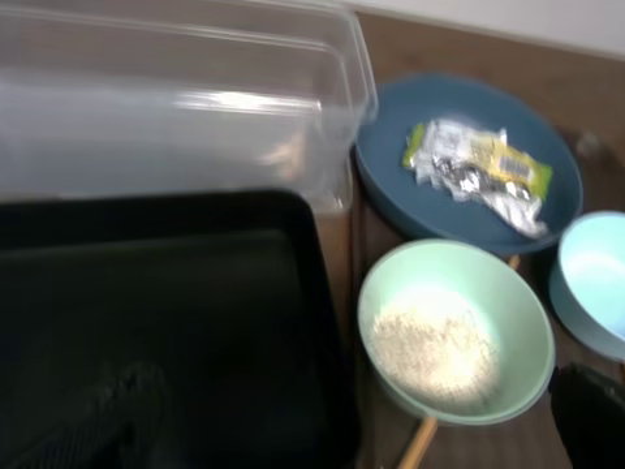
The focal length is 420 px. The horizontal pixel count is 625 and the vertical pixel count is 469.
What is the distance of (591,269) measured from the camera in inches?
13.16

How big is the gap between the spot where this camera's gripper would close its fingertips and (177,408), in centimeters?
19.0

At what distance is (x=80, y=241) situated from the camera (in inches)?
11.79

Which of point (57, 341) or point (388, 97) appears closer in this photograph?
point (57, 341)

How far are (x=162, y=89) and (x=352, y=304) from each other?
26.5cm

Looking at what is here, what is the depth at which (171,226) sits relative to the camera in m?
0.30

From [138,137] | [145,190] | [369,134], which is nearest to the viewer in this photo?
[138,137]

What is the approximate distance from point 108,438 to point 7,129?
262 millimetres

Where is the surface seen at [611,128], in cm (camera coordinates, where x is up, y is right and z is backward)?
(13.0, 36.5, -47.8)

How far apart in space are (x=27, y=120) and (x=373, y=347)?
249 millimetres

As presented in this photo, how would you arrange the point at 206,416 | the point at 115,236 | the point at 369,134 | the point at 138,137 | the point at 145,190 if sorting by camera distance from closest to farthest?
the point at 206,416
the point at 138,137
the point at 115,236
the point at 145,190
the point at 369,134

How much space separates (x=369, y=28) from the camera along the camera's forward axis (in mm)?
518

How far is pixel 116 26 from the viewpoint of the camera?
35.0 cm

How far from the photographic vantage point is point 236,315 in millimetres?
287

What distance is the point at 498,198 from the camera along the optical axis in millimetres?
349

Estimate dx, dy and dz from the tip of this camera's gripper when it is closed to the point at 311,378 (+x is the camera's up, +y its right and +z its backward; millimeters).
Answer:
(-57, -9, -175)

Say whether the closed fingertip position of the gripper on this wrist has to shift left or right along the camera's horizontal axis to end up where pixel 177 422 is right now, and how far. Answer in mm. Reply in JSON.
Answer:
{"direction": "left", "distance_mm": 85}

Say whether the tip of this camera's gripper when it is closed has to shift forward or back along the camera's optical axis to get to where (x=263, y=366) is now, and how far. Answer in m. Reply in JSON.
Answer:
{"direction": "forward", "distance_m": 0.175}

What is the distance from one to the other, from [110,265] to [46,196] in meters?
0.08

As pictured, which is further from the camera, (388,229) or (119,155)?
(388,229)

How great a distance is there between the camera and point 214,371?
0.869ft

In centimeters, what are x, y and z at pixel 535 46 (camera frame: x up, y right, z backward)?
(26.6, 31.5, -56.3)

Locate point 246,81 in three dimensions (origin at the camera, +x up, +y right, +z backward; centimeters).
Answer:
(13.9, -5.8, -39.1)

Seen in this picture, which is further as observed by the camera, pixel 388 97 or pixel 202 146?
pixel 388 97

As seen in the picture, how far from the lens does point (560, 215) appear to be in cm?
33.0

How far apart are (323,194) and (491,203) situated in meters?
0.15

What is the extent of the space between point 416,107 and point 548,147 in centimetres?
12.8
